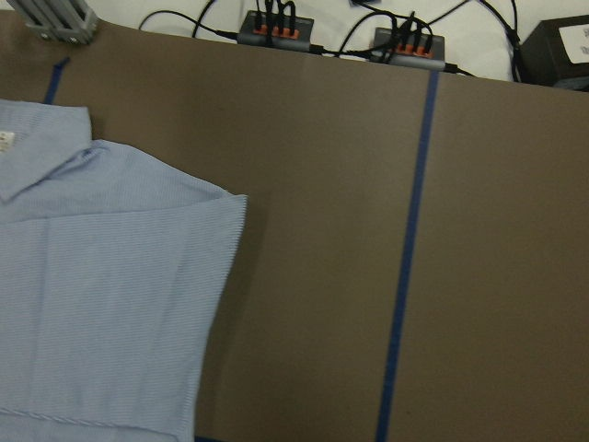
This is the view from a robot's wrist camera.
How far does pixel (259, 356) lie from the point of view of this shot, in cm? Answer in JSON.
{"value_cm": 39.3}
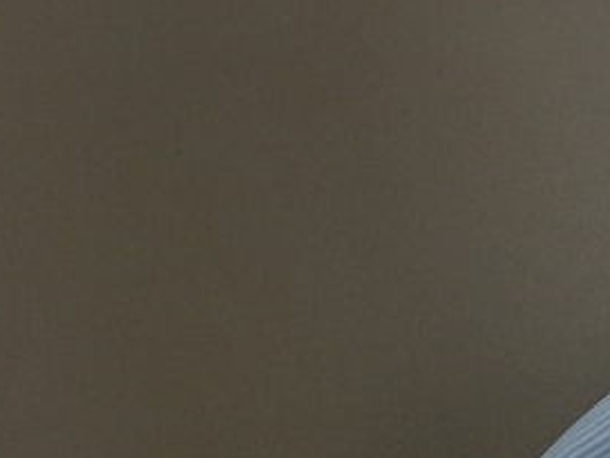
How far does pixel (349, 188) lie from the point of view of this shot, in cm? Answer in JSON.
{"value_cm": 33.8}
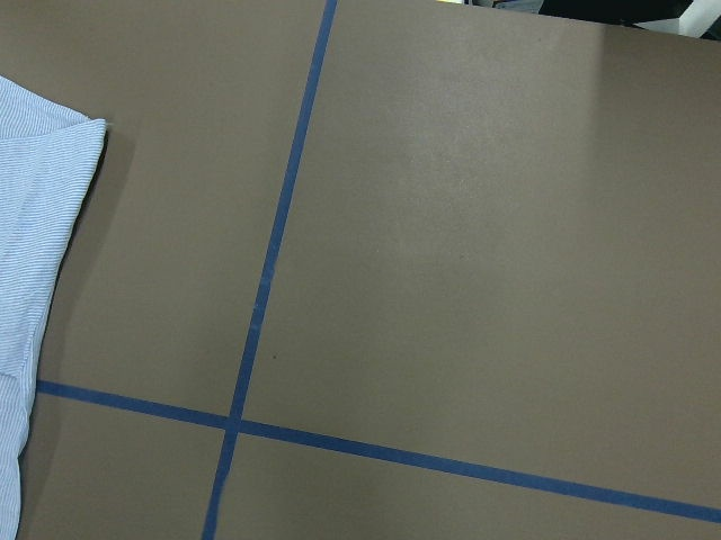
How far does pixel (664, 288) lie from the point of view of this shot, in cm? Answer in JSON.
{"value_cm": 42.3}
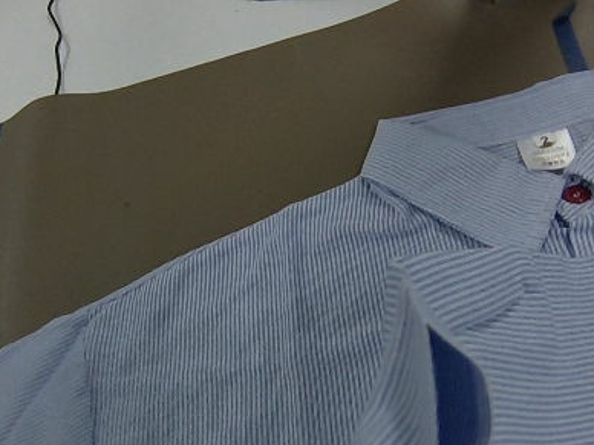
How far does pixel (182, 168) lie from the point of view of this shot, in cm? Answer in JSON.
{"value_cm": 45.0}
